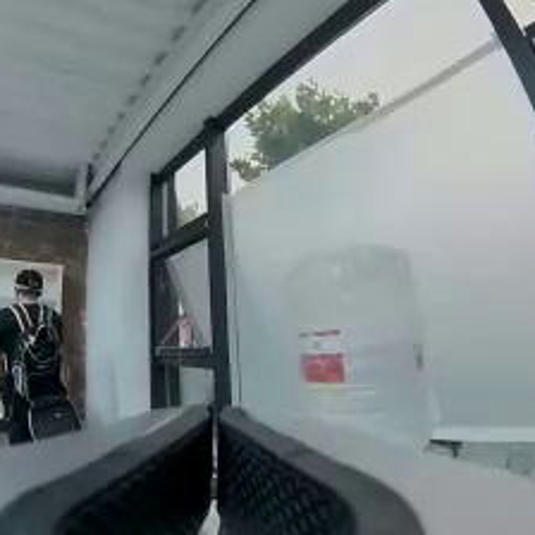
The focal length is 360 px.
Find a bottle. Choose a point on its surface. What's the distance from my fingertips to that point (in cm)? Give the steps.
Where the fingertips would meet: at (203, 405), depth ≈ 10.7 cm
Bottle: at (364, 342), depth ≈ 59.7 cm
Ahead = object depth − fingertip depth = 59.7 − 10.7 = 49.0 cm
Right of the fingertips ≈ 25.1 cm
Down from the fingertips ≈ 13.5 cm
Distance = √(ahead² + right² + down²) = √(49.0² + 25.1² + 13.5²) = 56.7 cm
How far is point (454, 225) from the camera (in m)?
1.010
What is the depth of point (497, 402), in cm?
82.8
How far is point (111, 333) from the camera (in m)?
2.659
